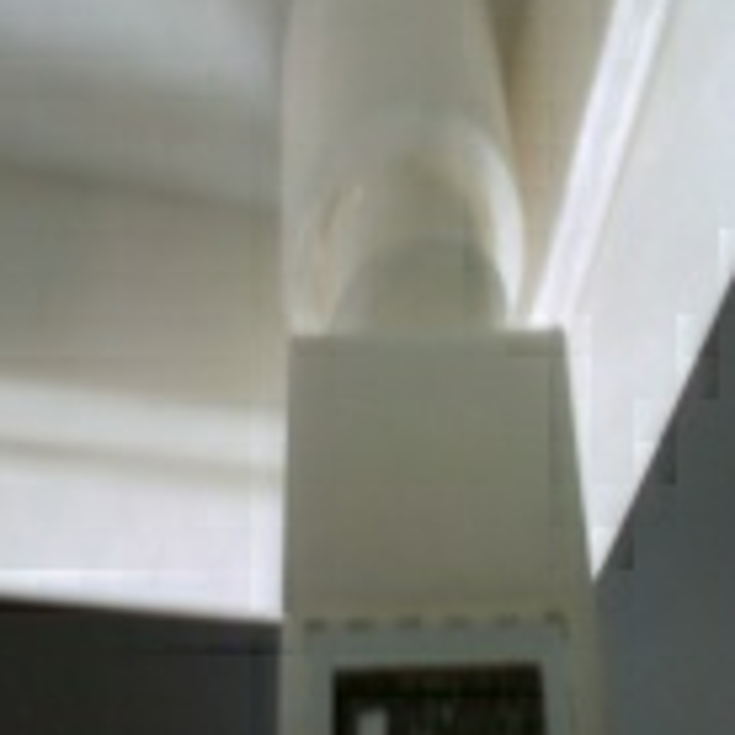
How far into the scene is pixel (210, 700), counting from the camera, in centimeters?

21.6 cm.

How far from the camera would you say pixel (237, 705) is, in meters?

0.218 m.

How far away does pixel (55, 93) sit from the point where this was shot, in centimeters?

13.0 cm.

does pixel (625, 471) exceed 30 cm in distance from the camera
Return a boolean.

False

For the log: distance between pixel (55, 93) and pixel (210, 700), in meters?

0.112 m.

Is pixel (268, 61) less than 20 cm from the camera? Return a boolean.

True

